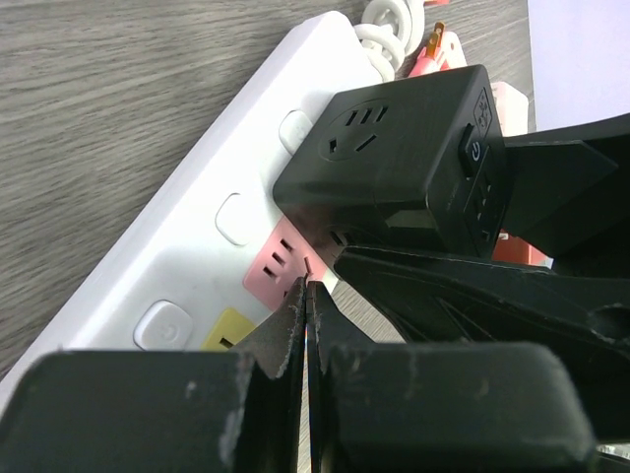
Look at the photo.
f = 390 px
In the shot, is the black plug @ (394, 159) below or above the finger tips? above
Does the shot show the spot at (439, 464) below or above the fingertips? below
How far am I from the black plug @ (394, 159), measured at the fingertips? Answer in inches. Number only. 2.4
